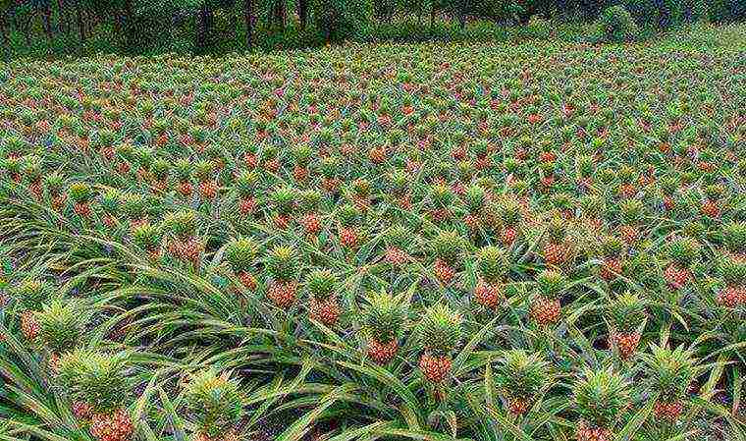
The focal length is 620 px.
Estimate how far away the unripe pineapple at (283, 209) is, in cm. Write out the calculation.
Edges: (278, 186), (285, 227)
Real span ≈ 34.1 cm
Apparent span = √((285 − 278)² + (227 − 186)²) = 42 px
Distance = focal length × real span / apparent span = 620 × 34.1 / 42 = 503.4 cm
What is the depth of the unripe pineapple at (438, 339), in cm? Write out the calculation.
Edges: (442, 304), (436, 383)
Real span ≈ 38.4 cm
Apparent span = √((442 − 436)² + (383 − 304)²) = 79 px
Distance = focal length × real span / apparent span = 620 × 38.4 / 79 = 301.4 cm
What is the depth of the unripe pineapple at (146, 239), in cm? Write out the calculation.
Edges: (150, 223), (150, 256)
Real span ≈ 22.9 cm
Apparent span = 256 − 223 = 33 px
Distance = focal length × real span / apparent span = 620 × 22.9 / 33 = 430.2 cm
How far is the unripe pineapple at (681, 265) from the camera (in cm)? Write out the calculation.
Edges: (689, 237), (670, 286)
Real span ≈ 37.3 cm
Apparent span = √((689 − 670)² + (286 − 237)²) = 53 px
Distance = focal length × real span / apparent span = 620 × 37.3 / 53 = 436.3 cm
